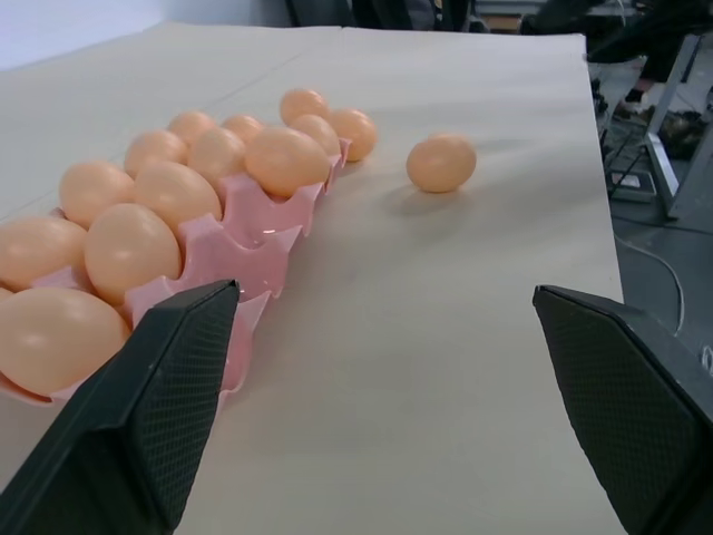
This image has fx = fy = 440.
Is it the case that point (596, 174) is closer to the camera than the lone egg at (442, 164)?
No
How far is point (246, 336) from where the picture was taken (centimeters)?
16.7 centimeters
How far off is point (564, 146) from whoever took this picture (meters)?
0.337 meters
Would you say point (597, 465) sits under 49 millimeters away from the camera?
No
